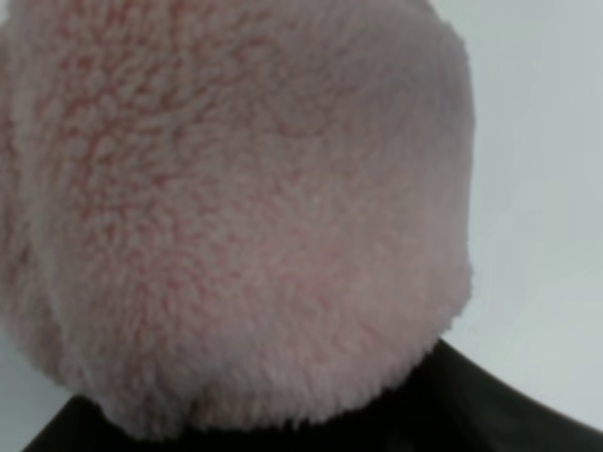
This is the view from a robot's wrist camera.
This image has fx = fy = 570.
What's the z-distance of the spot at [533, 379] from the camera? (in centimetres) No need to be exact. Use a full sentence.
The range from the camera to the spot at [533, 379] is 24 centimetres.
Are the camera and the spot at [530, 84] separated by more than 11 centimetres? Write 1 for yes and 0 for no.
1
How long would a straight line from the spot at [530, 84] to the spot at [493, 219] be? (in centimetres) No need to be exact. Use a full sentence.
As the crow flies, the spot at [530, 84] to the spot at [493, 219] is 6 centimetres.
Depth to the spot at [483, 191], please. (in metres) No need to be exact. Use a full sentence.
Looking through the camera, the spot at [483, 191] is about 0.25 metres away.
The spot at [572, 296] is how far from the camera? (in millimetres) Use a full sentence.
The distance between the lens and the spot at [572, 296] is 240 millimetres.
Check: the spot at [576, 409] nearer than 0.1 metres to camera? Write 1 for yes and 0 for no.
0
